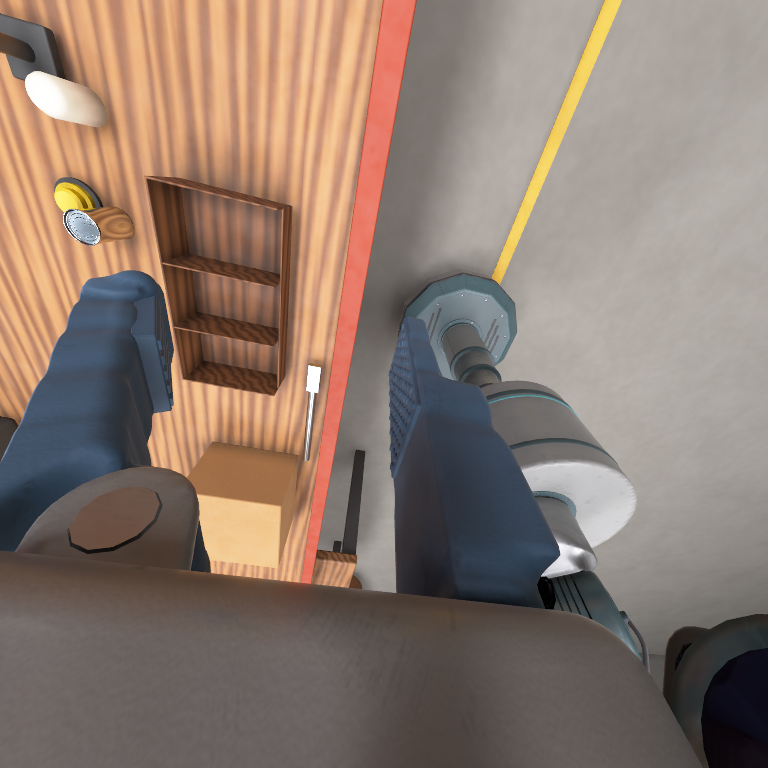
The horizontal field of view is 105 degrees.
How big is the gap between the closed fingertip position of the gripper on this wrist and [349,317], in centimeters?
45.2

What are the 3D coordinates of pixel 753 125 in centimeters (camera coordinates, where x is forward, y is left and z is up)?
(105.0, -131.6, 92.1)

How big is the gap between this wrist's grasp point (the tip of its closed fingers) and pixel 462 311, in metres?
1.18

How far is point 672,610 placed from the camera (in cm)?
327.8

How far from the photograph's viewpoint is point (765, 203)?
1.18 meters

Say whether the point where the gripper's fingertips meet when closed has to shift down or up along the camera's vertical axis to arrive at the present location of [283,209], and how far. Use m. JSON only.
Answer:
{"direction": "up", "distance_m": 0.246}

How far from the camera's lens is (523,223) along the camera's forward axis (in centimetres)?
122.4

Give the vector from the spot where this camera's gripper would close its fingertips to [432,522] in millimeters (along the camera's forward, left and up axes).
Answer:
(-88, -4, -44)

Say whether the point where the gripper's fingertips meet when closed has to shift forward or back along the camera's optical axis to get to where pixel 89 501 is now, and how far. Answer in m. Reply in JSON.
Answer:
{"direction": "back", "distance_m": 0.099}

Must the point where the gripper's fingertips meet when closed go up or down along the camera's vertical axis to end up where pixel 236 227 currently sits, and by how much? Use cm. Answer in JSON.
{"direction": "up", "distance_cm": 24.9}

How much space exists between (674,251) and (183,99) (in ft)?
5.83

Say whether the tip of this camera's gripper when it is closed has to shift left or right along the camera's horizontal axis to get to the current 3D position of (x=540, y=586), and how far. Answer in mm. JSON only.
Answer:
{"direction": "right", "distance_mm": 23}

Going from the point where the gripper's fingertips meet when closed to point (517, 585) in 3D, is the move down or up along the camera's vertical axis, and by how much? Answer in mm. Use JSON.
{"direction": "down", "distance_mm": 48}

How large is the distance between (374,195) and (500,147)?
3.178ft

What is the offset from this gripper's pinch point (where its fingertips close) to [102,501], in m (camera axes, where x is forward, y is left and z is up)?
(-0.099, 0.047, -0.036)

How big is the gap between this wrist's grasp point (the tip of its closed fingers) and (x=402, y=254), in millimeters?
1289

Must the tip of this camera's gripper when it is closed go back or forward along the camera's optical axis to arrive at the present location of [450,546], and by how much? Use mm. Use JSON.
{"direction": "back", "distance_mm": 97}

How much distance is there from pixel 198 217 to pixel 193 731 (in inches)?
25.12

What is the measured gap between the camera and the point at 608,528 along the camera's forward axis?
60.2cm

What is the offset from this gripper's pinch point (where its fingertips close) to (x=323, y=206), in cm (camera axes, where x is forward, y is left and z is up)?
(34.3, 10.5, 27.5)
